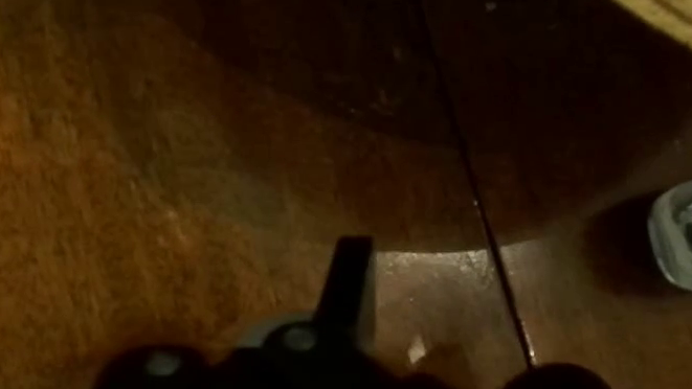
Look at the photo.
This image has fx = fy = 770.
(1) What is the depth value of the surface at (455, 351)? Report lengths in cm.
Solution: Roughly 23.3 cm.
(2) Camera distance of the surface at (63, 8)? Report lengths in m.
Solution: I'd say 0.230 m.
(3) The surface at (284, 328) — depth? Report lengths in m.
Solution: 0.118 m or so.
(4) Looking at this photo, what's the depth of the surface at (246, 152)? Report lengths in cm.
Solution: The depth is 23.2 cm.
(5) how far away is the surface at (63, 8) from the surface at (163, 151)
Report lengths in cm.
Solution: My estimate is 5.0 cm.
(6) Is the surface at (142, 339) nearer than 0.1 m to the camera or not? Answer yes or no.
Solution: No
